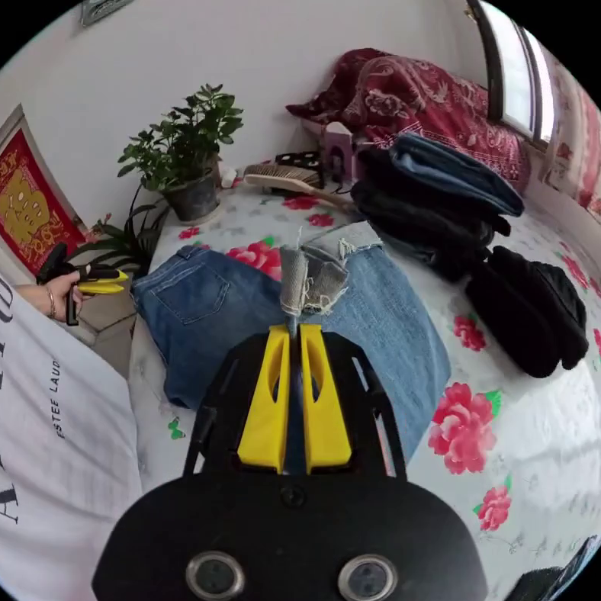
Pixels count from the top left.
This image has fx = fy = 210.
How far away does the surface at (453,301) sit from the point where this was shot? Approximately 41.4 cm.
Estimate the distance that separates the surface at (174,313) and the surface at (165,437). My estimate is 26.1 cm.
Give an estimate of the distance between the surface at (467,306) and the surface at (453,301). Straight line: 3.6 cm.
